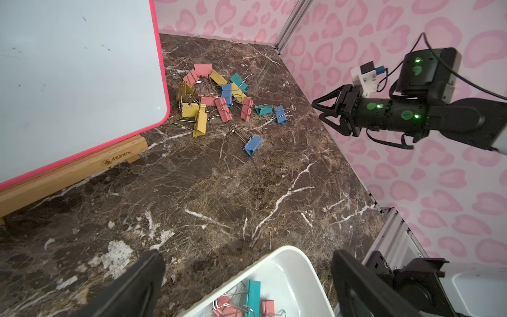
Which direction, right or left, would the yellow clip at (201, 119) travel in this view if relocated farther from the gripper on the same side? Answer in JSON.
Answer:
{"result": "left"}
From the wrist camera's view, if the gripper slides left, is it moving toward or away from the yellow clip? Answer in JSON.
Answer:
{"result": "toward"}
